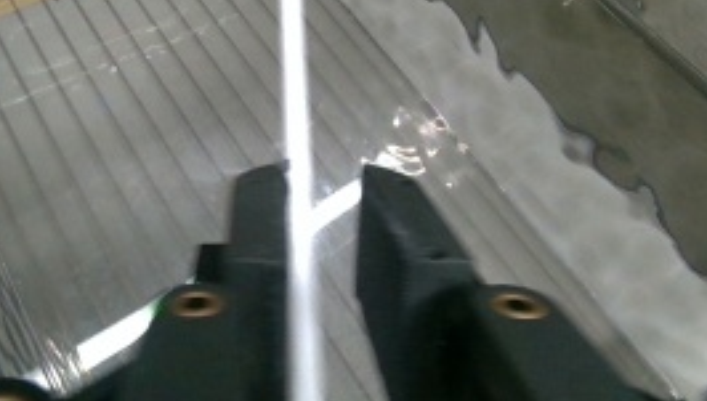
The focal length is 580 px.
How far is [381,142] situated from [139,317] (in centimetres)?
9.8

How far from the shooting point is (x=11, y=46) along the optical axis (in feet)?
0.61

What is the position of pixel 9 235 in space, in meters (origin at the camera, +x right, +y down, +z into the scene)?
(-0.103, 0.011, 0.160)

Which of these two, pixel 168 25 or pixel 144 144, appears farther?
pixel 168 25

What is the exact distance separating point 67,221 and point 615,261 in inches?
6.88

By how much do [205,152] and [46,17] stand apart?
3.18 inches

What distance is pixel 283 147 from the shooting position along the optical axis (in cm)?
19.3

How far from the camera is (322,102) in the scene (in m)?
0.20

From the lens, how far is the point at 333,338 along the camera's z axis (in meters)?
0.17

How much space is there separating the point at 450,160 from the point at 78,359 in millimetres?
134

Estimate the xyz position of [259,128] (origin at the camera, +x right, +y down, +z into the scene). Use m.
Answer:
(-0.032, -0.024, 0.194)

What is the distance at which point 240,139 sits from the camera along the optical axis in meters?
0.19

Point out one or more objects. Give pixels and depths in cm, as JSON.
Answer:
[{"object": "chopstick", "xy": [293, 59], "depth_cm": 20.7}]

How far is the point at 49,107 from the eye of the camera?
0.589ft

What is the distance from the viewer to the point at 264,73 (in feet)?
0.67

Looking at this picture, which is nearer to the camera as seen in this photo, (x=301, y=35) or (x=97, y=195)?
(x=97, y=195)

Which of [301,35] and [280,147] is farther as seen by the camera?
[301,35]

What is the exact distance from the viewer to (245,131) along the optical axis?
192 millimetres
